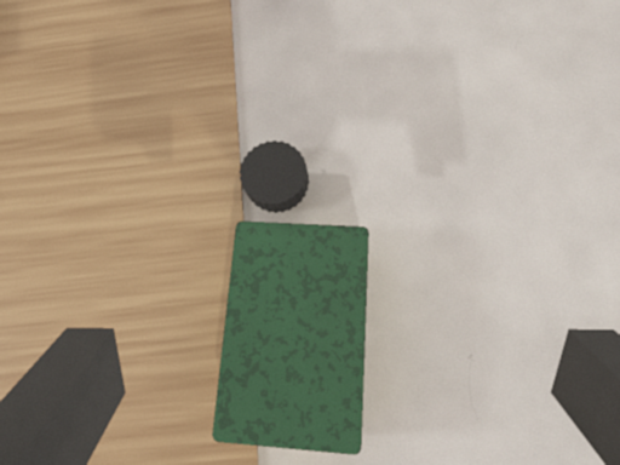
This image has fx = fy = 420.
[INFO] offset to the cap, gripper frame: 0.9 inches left; 0.7 inches up; 4.4 inches forward
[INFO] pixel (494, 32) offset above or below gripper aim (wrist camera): 3.3 inches up
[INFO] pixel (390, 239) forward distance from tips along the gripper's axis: 4.0 inches
